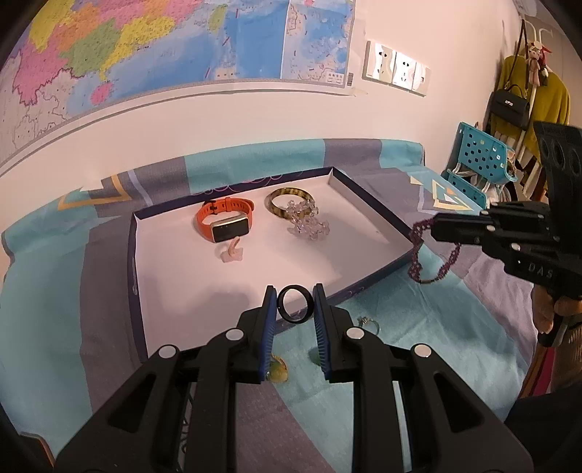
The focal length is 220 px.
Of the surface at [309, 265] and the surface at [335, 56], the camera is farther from the surface at [335, 56].
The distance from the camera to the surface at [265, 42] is 24.3 cm.
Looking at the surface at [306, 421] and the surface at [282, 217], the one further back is the surface at [282, 217].
